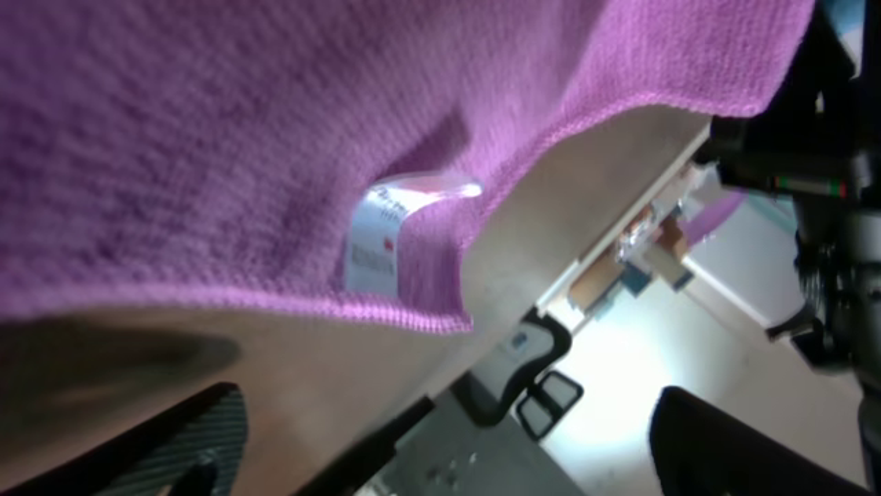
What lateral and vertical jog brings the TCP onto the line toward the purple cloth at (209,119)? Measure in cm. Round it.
Move 2 cm left and 6 cm up to align with the purple cloth at (209,119).
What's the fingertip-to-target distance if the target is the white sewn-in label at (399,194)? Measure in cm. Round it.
About 5 cm straight-line.
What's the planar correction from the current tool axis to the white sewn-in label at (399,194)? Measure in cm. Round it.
The alignment correction needed for the white sewn-in label at (399,194) in the gripper's own frame is 1 cm left and 4 cm up.
